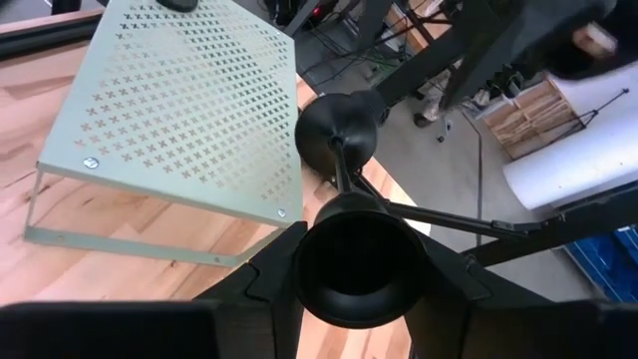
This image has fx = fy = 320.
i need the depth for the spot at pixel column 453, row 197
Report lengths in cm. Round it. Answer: 290cm
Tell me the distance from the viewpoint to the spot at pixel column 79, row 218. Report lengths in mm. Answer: 353mm
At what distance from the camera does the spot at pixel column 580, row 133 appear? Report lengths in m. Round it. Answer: 3.57m
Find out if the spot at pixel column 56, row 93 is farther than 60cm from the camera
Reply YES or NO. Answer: NO
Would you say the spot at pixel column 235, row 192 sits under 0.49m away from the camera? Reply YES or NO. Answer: YES
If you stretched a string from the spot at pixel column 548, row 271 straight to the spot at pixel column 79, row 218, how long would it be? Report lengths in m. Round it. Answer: 4.08m
